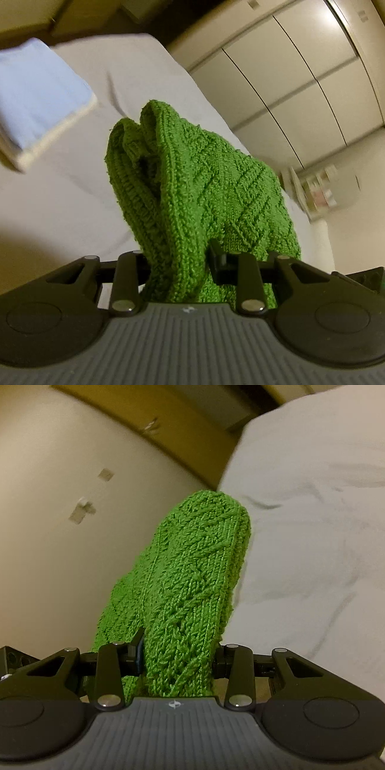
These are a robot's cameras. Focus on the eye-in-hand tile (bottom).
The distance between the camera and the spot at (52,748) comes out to 30 mm.
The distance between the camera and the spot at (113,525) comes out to 1448 mm.
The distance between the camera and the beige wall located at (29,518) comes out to 1092 mm.
